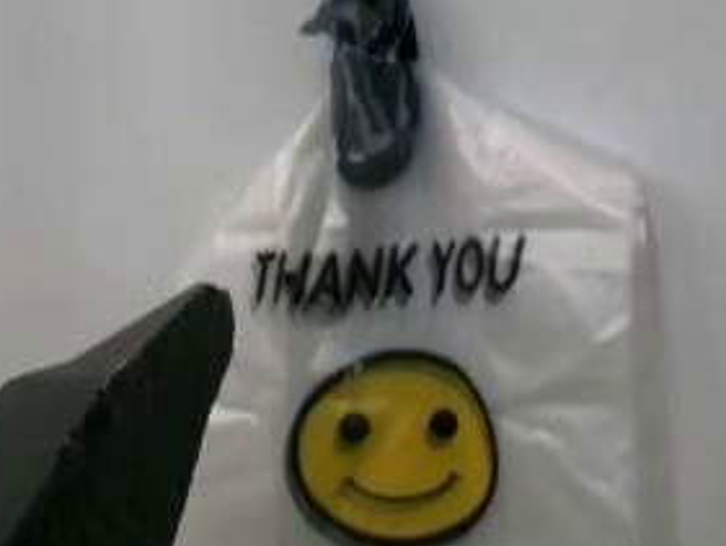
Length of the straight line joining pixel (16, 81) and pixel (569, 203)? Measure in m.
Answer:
Roughly 0.426 m.
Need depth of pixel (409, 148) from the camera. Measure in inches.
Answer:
Roughly 19.4 in.
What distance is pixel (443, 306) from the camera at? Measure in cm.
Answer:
Roughly 49.1 cm.
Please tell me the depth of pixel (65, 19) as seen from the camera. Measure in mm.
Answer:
Roughly 633 mm.
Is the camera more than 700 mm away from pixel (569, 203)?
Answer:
No.
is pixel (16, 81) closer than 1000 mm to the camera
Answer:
Yes.
